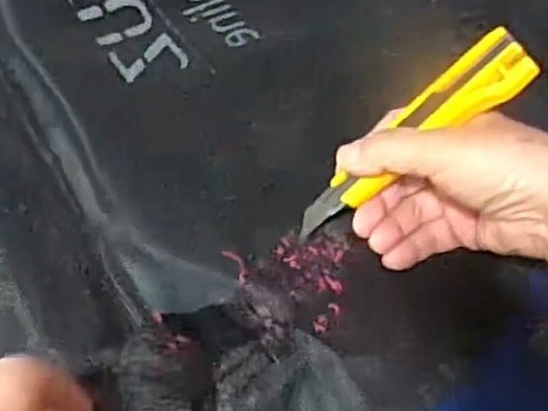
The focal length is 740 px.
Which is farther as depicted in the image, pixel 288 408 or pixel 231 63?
pixel 231 63

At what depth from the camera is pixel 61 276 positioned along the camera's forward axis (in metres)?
0.45

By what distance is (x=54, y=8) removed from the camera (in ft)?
1.87

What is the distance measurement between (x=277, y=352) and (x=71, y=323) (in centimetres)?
12.1

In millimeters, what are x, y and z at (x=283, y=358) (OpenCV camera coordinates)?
(5, 83, 397)

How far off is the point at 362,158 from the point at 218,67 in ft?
0.55

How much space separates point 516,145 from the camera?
0.37 meters

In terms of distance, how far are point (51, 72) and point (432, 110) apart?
0.28 metres

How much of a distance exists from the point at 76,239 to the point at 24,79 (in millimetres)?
146

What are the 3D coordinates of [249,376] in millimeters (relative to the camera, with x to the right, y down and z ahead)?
(-13, 93, 396)

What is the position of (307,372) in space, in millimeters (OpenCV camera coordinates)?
(18, 90, 394)

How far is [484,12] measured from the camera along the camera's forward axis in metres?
0.53

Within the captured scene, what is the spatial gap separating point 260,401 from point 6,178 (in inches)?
9.00

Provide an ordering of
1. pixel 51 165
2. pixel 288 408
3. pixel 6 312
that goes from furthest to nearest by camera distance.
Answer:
pixel 51 165
pixel 6 312
pixel 288 408

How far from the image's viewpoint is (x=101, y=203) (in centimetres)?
47.8

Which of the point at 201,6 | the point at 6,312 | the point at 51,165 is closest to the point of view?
the point at 6,312

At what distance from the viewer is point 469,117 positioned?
15.43 inches

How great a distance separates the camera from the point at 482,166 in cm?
37.2

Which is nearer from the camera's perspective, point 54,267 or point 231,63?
point 54,267

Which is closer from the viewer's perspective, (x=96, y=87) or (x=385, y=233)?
(x=385, y=233)

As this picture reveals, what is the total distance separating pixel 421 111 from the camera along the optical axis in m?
0.41

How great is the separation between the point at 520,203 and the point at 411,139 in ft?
0.24

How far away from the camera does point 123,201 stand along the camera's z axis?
47.9 centimetres
